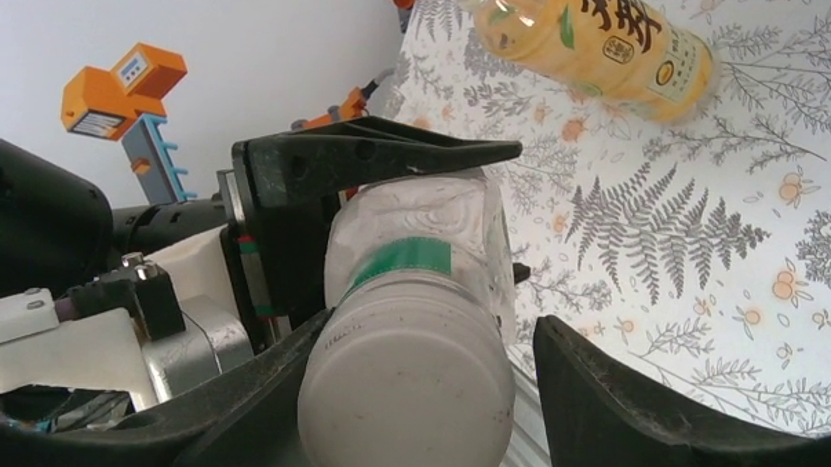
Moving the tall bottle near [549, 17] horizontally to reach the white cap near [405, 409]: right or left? Left.
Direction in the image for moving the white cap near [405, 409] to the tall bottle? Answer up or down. Up.
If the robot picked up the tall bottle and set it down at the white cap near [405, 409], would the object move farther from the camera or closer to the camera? Closer.
